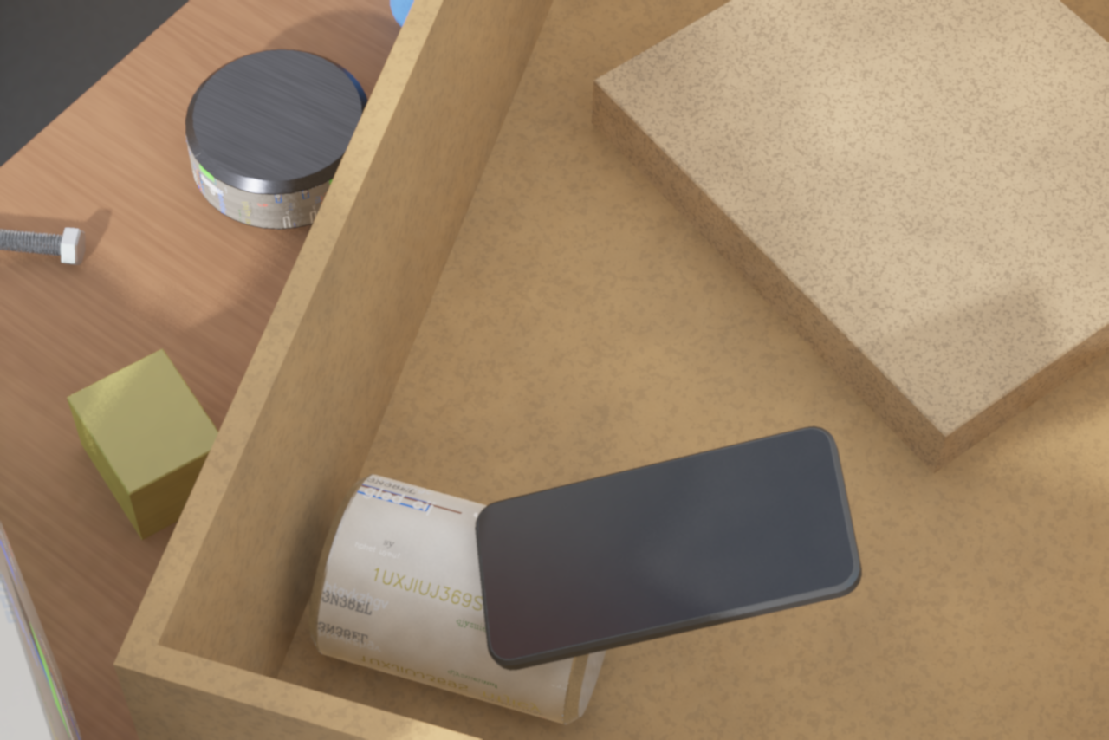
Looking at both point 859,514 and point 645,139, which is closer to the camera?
point 859,514

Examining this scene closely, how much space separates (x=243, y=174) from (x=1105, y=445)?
1.307 ft

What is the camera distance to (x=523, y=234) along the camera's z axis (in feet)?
3.400

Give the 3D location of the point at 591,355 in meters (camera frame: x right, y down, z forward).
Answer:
(0.016, -0.006, 1.001)

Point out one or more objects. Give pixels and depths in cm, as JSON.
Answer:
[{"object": "phone", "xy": [666, 548], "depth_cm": 83.4}, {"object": "can", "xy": [425, 602], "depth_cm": 85.9}]

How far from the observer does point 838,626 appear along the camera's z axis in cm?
93.1

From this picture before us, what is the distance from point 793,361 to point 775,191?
78mm

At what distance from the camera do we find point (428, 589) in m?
0.859

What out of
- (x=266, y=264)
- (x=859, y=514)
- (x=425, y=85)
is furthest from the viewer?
(x=266, y=264)

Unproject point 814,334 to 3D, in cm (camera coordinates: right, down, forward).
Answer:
(11.5, -1.6, 99.4)

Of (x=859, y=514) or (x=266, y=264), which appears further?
(x=266, y=264)

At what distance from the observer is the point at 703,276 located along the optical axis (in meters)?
1.025

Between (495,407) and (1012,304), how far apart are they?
229 millimetres

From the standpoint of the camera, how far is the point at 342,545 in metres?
0.865

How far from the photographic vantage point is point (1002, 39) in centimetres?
106.2

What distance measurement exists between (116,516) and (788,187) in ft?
1.081

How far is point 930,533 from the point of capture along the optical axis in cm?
95.5

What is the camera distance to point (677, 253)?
103.2 cm
